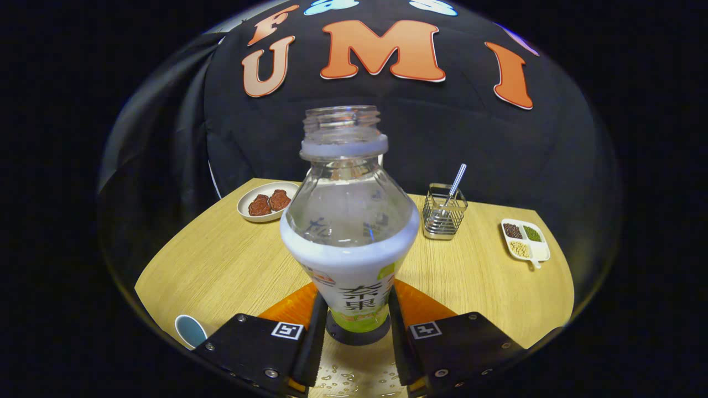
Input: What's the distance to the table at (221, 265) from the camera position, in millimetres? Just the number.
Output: 289
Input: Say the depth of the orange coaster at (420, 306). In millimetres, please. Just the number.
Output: 94
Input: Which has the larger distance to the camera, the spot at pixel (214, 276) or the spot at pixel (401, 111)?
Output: spot at pixel (401, 111)
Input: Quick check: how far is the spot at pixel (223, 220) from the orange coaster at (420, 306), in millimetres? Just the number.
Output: 536
